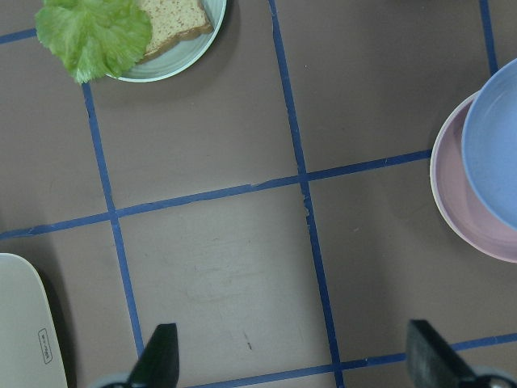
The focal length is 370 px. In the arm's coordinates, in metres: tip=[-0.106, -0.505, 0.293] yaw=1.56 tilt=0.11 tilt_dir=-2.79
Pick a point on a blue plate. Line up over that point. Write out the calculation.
Blue plate: pixel (489, 141)
Where the gripper would land: (283, 239)
Error right in the image ≈ 0.242 m
Error up in the image ≈ 0.112 m
Image right, in the arm's axes = (cos(yaw), sin(yaw)) = (cos(1.56), sin(1.56)) = (0.011, 1.000)
Image up, in the arm's axes = (-sin(yaw), cos(yaw)) = (-1.000, 0.011)
Move = error right × image right + error up × image up = 0.242 × (0.011, 1.000) + 0.112 × (-1.000, 0.011) = (-0.109, 0.243) m
Goal = tip + move = (-0.106, -0.505) + (-0.109, 0.243) = (-0.215, -0.262) m
Distance to move = √((-0.109)² + 0.243²) = 0.266 m
Lined up already (within 0.02 m)? 0.266 ≥ 0.02, so no
